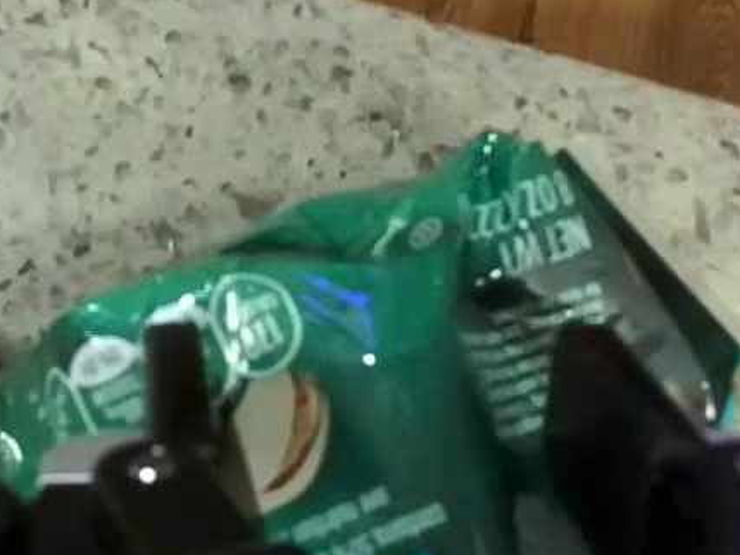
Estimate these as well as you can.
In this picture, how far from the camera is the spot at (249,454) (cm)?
16.8 centimeters.

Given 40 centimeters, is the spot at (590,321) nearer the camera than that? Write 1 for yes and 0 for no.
1

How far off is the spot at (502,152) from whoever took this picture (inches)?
7.6 inches.

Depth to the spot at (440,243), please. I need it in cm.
18.5 centimeters.

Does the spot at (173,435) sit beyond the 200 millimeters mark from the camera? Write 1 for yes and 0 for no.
0

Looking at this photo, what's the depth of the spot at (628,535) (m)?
0.148 meters.

